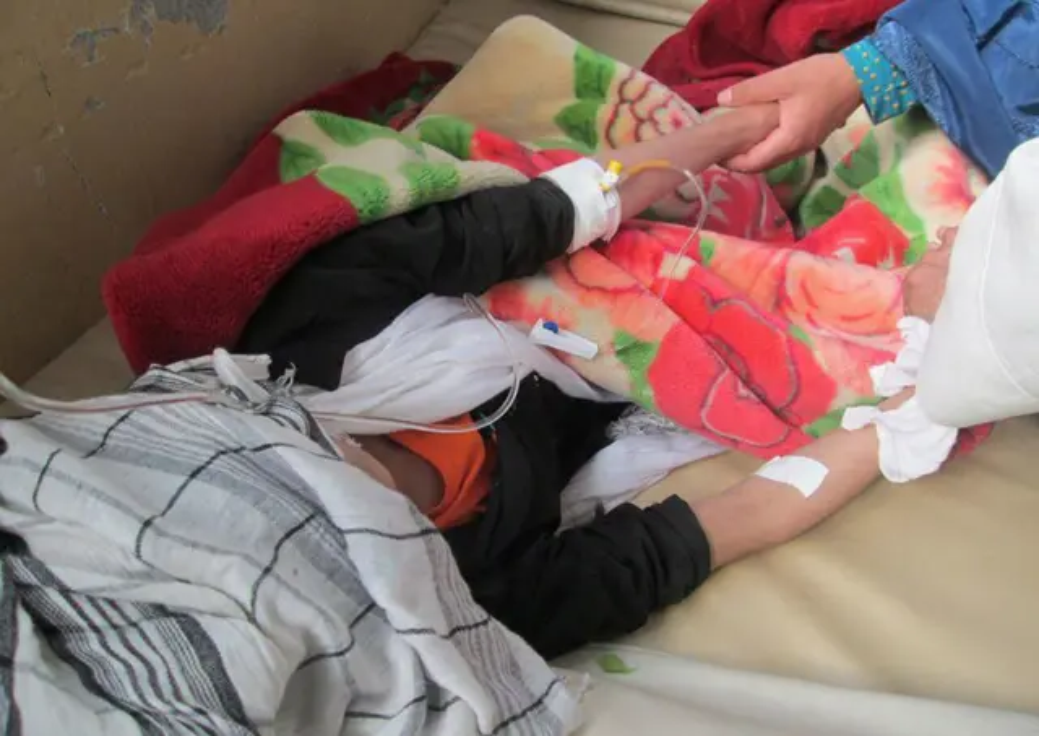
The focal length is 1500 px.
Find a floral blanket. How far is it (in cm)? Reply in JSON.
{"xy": [638, 291], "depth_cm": 165.1}
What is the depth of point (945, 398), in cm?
143.4
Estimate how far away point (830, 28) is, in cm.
190.1
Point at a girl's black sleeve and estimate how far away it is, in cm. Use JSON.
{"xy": [405, 273], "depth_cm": 156.6}
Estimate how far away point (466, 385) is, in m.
1.574
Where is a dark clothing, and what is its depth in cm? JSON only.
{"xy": [525, 437], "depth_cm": 157.8}
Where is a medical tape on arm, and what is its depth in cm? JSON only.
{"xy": [588, 200], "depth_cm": 162.7}
